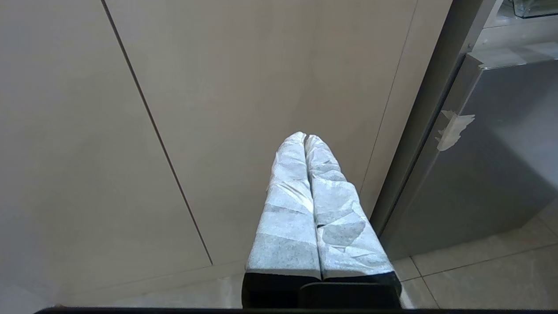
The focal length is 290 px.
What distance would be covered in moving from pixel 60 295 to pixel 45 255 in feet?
0.937

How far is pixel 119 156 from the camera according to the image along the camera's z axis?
54.4cm

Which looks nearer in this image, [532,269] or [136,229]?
[136,229]

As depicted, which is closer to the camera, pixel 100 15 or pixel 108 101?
pixel 100 15

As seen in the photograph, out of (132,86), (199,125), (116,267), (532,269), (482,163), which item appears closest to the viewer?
(132,86)

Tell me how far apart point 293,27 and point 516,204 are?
98.2cm

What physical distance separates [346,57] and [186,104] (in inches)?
11.36

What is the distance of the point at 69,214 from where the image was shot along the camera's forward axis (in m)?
0.629

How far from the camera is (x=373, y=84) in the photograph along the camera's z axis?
0.554m

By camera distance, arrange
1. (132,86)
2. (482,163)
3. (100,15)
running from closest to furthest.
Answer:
(100,15) < (132,86) < (482,163)

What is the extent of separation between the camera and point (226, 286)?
1.036 meters

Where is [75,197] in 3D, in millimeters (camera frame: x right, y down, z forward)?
(-426, 85, 597)

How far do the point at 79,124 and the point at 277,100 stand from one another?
33.8 cm

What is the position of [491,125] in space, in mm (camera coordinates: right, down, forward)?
(441, -65, 594)

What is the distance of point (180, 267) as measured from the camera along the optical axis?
0.933m

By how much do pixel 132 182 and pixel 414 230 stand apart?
0.823 meters

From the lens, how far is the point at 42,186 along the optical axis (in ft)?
1.822

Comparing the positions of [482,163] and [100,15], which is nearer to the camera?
[100,15]

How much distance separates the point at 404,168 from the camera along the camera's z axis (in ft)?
2.434

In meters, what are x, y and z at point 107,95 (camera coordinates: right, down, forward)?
(-0.271, -0.097, 0.452)

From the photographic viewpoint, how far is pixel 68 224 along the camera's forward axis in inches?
25.68

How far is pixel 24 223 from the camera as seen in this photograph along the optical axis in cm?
61.9

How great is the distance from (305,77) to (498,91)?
1.161ft
